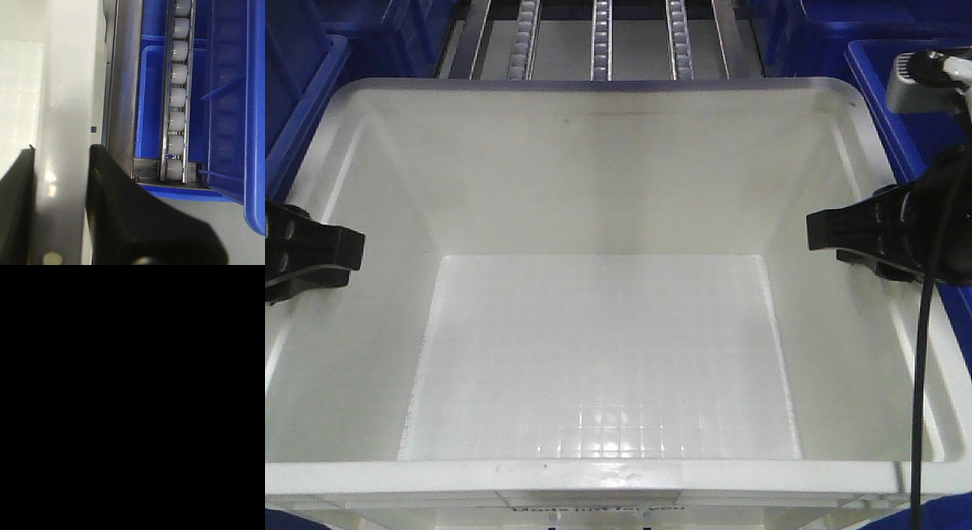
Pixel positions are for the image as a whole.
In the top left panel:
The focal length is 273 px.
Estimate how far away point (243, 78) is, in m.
0.24
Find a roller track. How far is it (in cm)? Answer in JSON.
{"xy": [177, 99], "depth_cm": 40.2}
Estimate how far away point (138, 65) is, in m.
0.36
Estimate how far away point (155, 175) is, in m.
0.40
